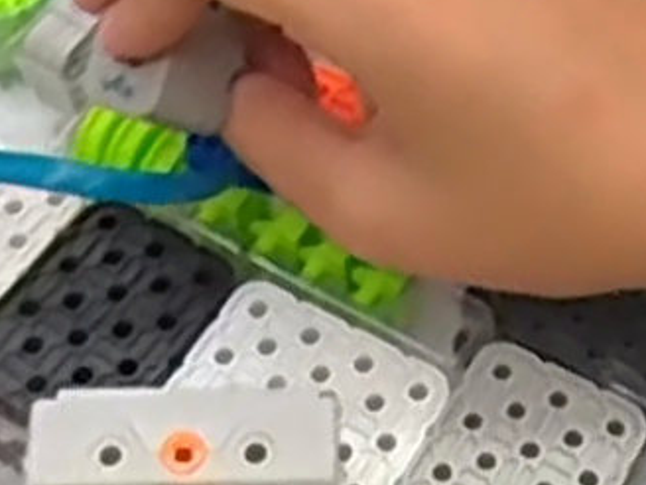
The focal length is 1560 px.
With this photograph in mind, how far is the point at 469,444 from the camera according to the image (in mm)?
307

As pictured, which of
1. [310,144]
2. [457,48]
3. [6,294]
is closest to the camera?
[457,48]

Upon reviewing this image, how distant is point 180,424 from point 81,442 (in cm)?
1.7

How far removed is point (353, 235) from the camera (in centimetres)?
29.2

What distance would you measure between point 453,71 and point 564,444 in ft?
0.277

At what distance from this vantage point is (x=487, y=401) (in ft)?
1.025

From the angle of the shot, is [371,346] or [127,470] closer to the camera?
[127,470]

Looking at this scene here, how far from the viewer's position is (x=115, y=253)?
1.091 feet

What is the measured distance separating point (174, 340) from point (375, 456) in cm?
4.8

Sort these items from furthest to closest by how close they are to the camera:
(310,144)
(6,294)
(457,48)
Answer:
(6,294) → (310,144) → (457,48)

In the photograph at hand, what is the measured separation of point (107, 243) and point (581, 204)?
0.109 meters

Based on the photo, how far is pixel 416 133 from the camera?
10.73 inches

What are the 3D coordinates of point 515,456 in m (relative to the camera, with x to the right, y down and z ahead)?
(0.038, 0.042, 0.306)

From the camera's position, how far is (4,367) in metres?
0.318

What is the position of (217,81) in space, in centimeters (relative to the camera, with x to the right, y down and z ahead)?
(-2.1, -3.2, 31.2)

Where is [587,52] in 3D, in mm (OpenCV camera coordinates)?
(46, -33, 271)

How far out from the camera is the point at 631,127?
271 millimetres

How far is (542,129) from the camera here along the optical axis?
0.884ft

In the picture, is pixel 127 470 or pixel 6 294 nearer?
pixel 127 470

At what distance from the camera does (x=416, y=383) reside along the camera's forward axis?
0.315 metres

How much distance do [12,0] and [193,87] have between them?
0.274ft

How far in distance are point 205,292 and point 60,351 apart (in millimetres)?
32
